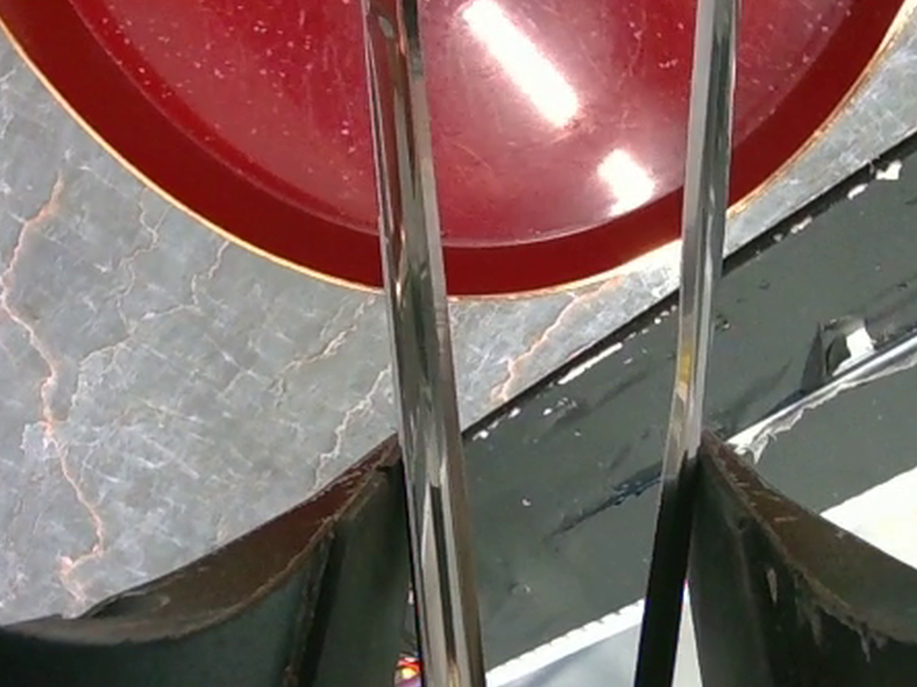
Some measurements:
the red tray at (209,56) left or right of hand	Left
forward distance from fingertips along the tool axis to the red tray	17.4 cm
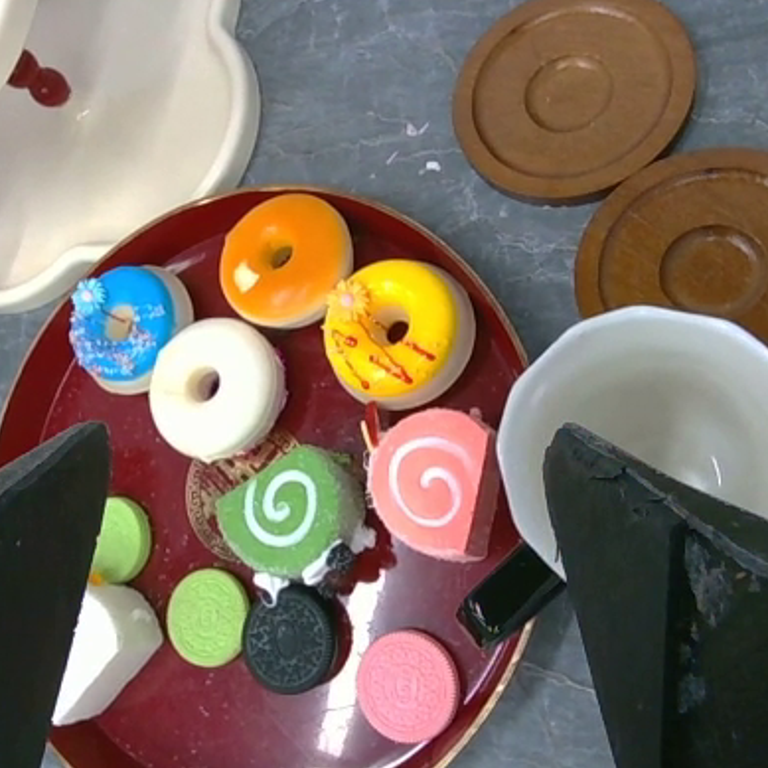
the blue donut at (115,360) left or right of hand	Left
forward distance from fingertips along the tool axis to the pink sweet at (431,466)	8.0 cm
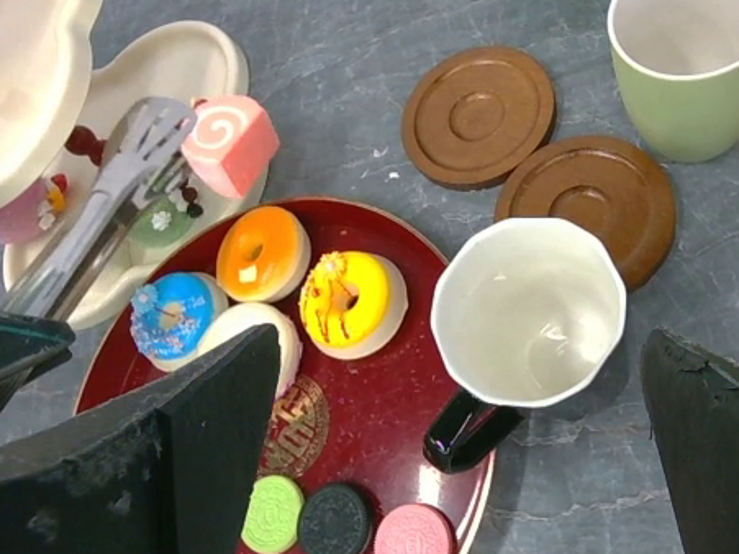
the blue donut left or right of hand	Left
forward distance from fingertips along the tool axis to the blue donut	17.3 cm
